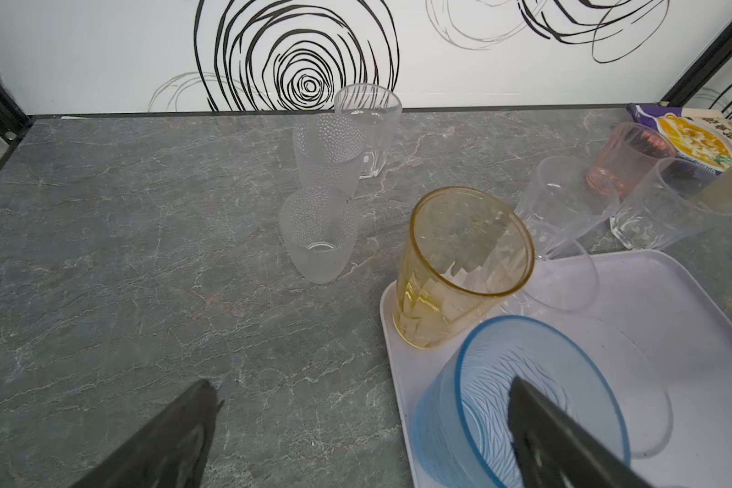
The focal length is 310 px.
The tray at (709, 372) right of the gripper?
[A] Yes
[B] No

A

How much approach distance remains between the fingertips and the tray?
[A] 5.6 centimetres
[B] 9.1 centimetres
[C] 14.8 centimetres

C

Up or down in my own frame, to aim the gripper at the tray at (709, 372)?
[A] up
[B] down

B

